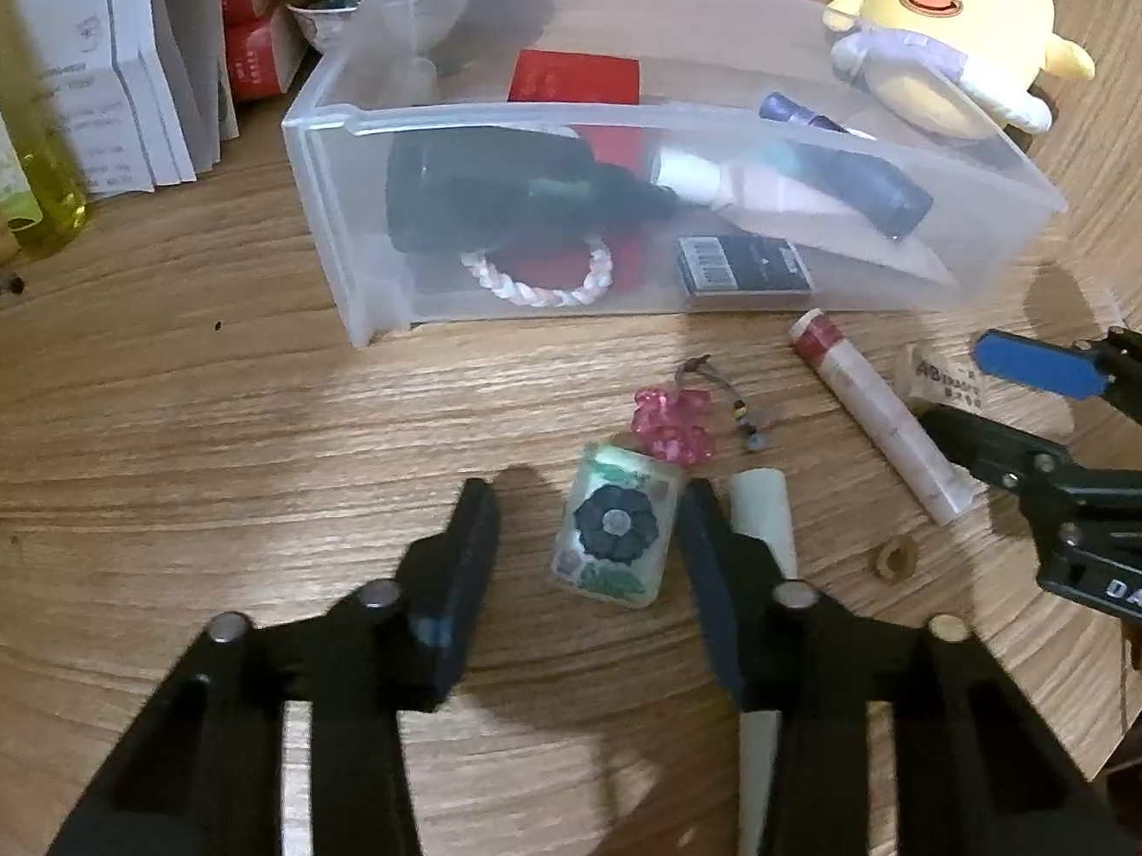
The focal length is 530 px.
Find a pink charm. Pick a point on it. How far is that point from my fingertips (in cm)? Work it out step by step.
Where the fingertips would meet: pixel (588, 498), depth ≈ 13.1 cm
Pink charm: pixel (668, 427), depth ≈ 14.6 cm
Forward = object depth - fingertip depth = 14.6 - 13.1 = 1.5 cm
Right of the fingertips ≈ 2.2 cm
Down from the fingertips ≈ -1.6 cm
Straight-line distance = √(forward² + right² + down²) = √(1.5² + 2.2² + (-1.6)²) = 3.1 cm
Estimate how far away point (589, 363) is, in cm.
15.8
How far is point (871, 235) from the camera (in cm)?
14.7
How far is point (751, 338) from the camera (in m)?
0.173
